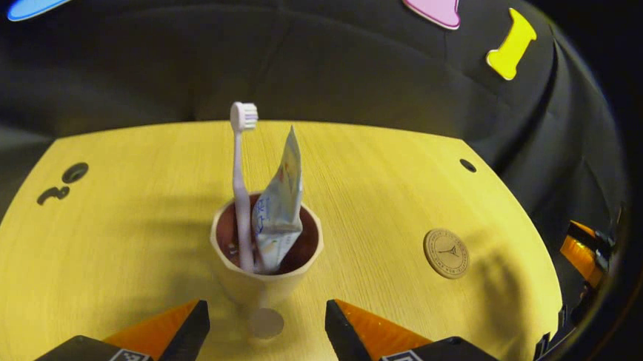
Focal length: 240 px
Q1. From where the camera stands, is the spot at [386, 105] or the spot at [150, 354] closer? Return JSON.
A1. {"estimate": "spot at [150, 354]"}

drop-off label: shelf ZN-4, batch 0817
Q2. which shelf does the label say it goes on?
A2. Shelf ZN-4

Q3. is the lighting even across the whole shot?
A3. No, the tabletop is brightly lit while the background and the right edge are quite dark.

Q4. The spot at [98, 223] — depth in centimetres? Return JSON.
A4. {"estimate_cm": 18.6}

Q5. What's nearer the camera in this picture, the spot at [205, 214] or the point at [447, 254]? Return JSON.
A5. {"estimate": "spot at [205, 214]"}

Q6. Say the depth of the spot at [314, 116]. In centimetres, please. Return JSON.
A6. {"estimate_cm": 44.0}

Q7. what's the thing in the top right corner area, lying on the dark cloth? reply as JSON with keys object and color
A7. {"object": "letter I shape", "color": "yellow"}

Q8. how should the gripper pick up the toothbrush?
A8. Grip it lightly by the exposed part of the handle below the bristles and lift it straight up.

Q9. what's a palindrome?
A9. It's a word or phrase that reads the same forwards and backwards, like "level".

